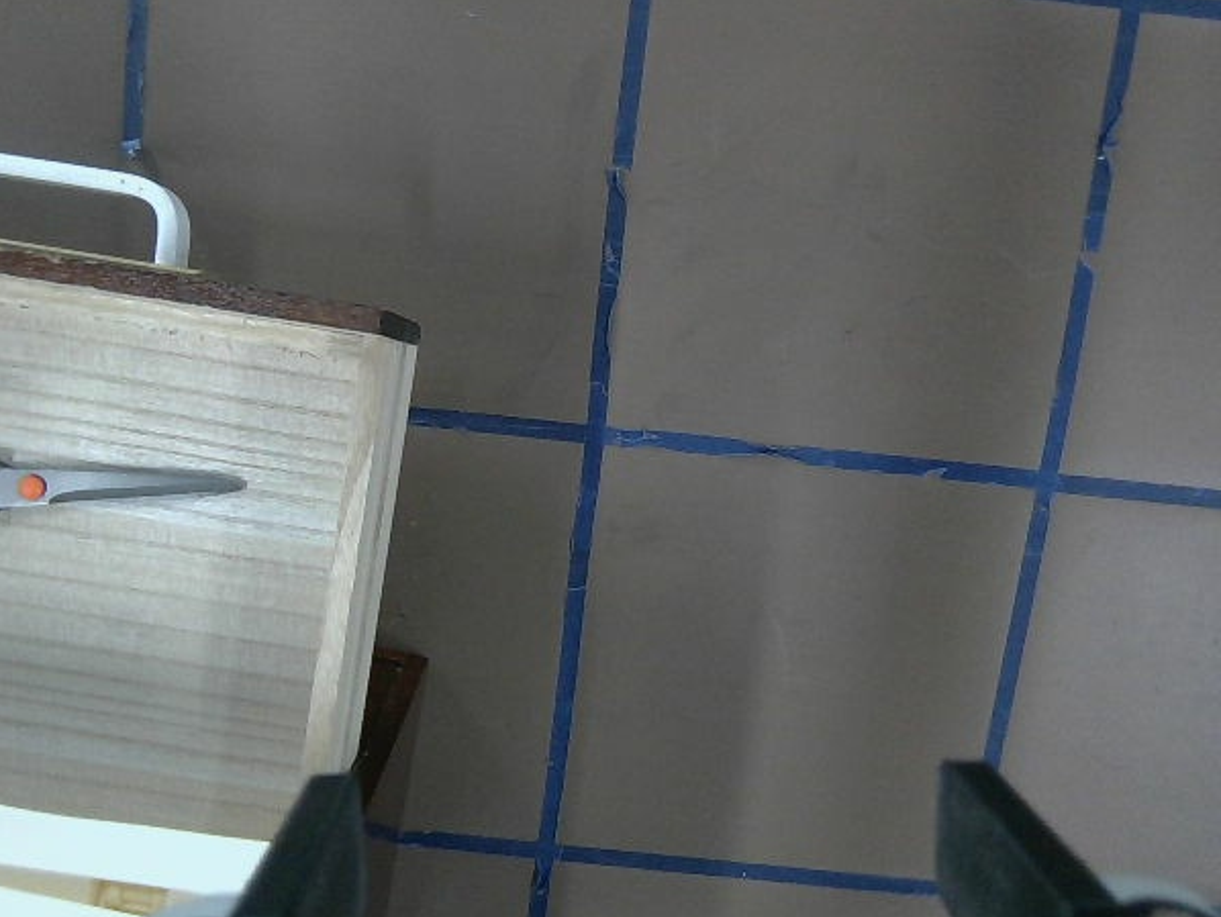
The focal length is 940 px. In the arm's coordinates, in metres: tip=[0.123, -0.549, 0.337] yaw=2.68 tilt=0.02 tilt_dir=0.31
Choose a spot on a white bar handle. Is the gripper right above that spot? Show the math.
White bar handle: at (21, 168)
Where the gripper would land: (606, 487)
Offset right in the image ≈ -0.213 m
Offset up in the image ≈ 0.142 m
Image right, in the arm's axes = (cos(yaw), sin(yaw)) = (cos(2.68), sin(2.68)) = (-0.895, 0.445)
Image up, in the arm's axes = (-sin(yaw), cos(yaw)) = (-0.445, -0.895)
Move = offset right * image right + offset up * image up = -0.213 * (-0.895, 0.445) + 0.142 * (-0.445, -0.895) = (0.127, -0.222) m
Goal = tip + move = (0.123, -0.549) + (0.127, -0.222) = (0.250, -0.771) m
Distance to move = sqrt(0.127^2 + (-0.222)^2) = 0.256 m
Lined up (within 0.02 m)? 0.256 >= 0.02, so no
